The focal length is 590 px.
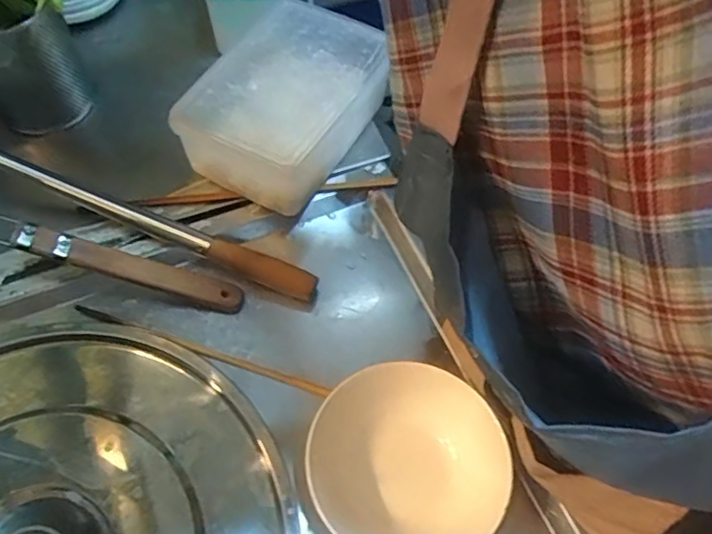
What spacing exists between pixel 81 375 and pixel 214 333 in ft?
0.401

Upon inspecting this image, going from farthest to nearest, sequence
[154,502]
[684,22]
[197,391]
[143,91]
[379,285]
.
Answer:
[143,91] → [379,285] → [197,391] → [154,502] → [684,22]

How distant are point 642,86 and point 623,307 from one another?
81 millimetres

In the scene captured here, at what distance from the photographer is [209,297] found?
0.549 m

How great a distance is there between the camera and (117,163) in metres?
0.731

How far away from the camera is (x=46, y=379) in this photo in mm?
501

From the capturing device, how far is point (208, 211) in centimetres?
60.5

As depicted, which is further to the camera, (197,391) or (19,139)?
(19,139)

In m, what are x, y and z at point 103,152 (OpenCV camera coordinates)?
(-0.307, -0.139, 0.706)

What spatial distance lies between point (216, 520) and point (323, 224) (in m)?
0.306

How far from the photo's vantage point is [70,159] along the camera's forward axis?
0.670 m

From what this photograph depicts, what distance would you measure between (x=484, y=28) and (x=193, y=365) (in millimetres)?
403

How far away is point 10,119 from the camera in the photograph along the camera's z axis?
0.606 m

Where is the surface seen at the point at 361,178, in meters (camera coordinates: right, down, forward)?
(0.005, -0.094, 0.638)

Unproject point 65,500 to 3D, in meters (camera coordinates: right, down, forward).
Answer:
(-0.236, 0.189, 0.462)

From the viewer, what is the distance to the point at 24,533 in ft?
1.421

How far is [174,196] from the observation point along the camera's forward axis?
23.82 inches

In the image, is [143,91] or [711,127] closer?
[711,127]

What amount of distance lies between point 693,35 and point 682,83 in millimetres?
12

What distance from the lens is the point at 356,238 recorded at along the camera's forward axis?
0.623 m

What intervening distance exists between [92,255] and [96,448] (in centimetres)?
16.8

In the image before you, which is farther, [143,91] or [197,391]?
[143,91]

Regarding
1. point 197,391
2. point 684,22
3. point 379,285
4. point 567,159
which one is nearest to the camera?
point 684,22
